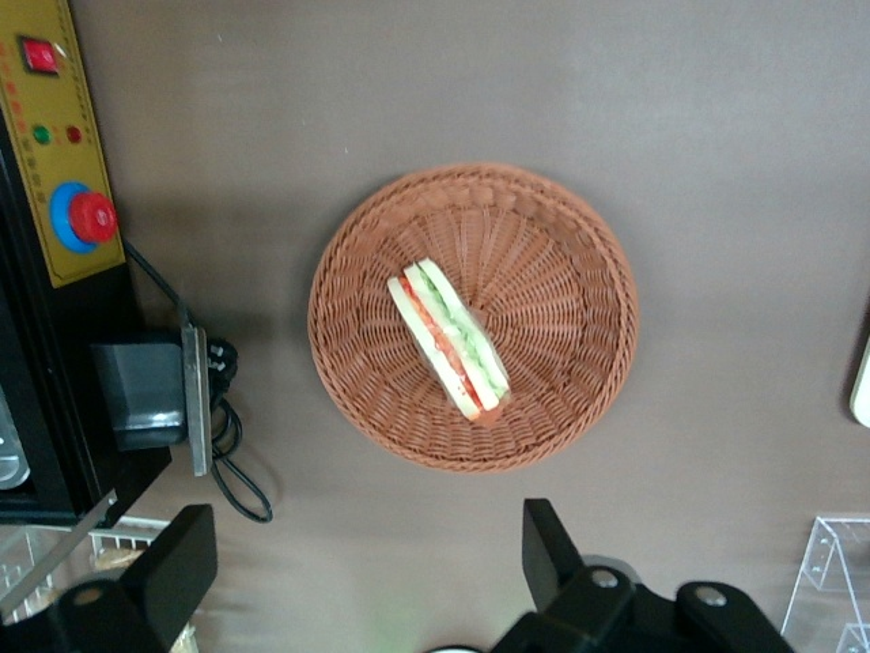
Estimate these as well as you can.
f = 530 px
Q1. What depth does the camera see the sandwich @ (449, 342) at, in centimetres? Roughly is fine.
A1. Estimated at 44 centimetres.

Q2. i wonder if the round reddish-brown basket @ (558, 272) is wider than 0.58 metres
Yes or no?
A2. No.

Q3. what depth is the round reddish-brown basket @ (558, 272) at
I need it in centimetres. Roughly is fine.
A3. Around 49 centimetres.

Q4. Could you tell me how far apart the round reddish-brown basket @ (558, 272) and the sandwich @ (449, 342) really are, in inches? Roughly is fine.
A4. They're about 5 inches apart.

